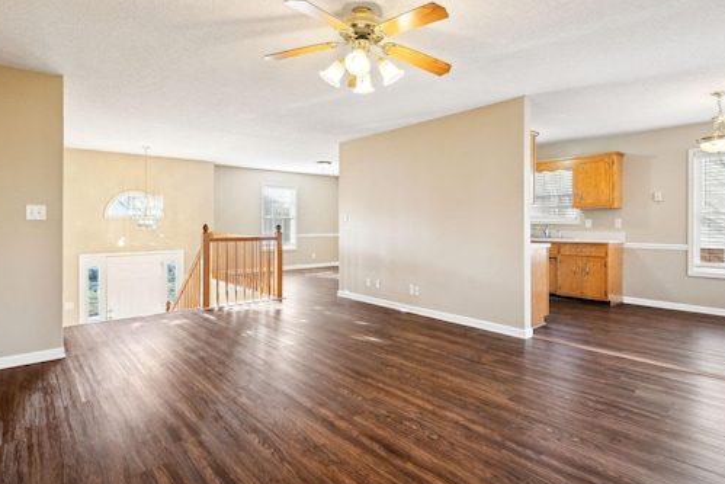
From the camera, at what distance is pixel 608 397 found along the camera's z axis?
2.80 meters

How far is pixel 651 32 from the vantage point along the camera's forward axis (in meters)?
2.68

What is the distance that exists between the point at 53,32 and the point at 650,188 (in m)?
6.84

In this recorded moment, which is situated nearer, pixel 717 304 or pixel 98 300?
pixel 717 304

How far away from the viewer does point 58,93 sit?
12.1 feet

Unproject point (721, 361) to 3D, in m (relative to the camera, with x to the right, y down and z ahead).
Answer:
(3.09, 1.02, 3.45)

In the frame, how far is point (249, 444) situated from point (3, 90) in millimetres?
3526

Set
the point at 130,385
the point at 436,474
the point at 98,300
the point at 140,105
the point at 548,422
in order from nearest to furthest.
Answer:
the point at 436,474, the point at 548,422, the point at 130,385, the point at 140,105, the point at 98,300

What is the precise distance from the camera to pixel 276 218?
10.2m

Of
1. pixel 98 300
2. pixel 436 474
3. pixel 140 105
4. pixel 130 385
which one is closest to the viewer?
pixel 436 474

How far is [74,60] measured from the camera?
3323mm

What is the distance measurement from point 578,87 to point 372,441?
142 inches

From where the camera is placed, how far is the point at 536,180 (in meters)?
6.90

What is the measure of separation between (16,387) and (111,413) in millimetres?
1035

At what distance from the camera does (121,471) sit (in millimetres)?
2053

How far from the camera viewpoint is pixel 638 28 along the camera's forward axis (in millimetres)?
2624

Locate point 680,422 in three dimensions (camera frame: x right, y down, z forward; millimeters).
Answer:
(1923, 1085, 2443)

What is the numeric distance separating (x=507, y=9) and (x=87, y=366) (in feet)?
13.6

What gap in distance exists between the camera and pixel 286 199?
34.1 ft

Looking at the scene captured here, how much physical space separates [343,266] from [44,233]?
3.94 m

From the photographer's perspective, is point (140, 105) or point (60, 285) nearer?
point (60, 285)

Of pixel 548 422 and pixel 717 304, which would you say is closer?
pixel 548 422

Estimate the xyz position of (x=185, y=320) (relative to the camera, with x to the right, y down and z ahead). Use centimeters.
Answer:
(-215, 95, 507)
